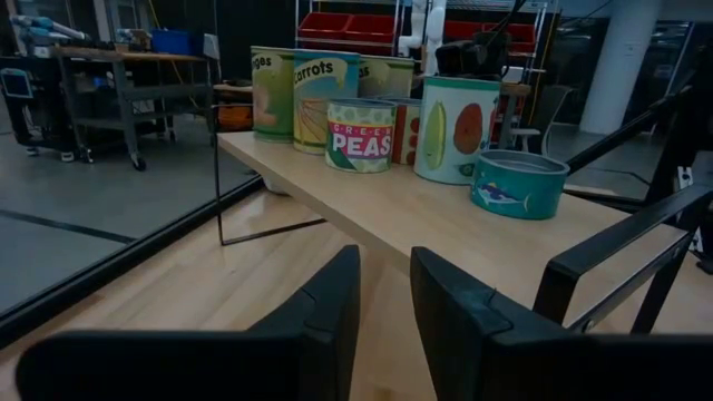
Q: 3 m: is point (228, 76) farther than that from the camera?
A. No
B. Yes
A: B. Yes
